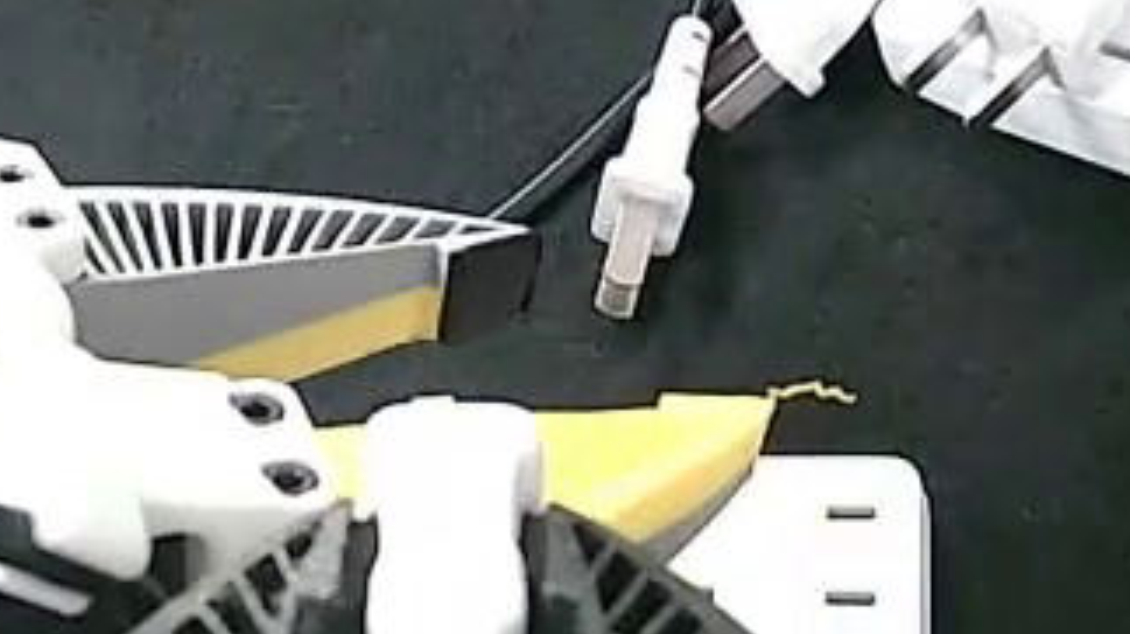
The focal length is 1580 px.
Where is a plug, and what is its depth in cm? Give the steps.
Location: (456, 621)
Endpoints: (365, 632), (526, 632)
Apparent size = 526 − 365 = 161 px
Real size ≈ 1.2 cm
Distance = focal length × real size ÷ apparent size = 1580 × 1.2 ÷ 161 = 11.8 cm
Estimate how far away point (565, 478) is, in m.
0.163
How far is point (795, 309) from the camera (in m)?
0.260
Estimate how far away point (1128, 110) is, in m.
0.235
